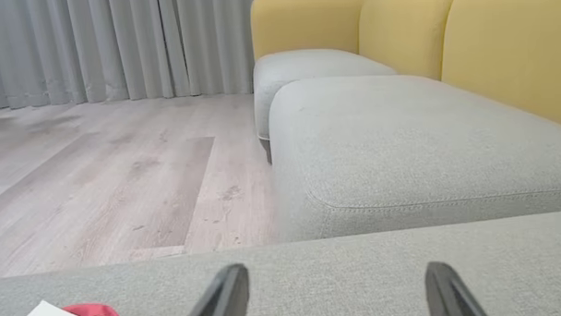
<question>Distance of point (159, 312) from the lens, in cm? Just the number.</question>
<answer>30.3</answer>
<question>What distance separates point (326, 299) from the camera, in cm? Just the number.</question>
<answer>29.3</answer>
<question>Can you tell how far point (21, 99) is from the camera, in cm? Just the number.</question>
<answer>351.5</answer>
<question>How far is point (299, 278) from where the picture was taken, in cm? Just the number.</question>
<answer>32.7</answer>
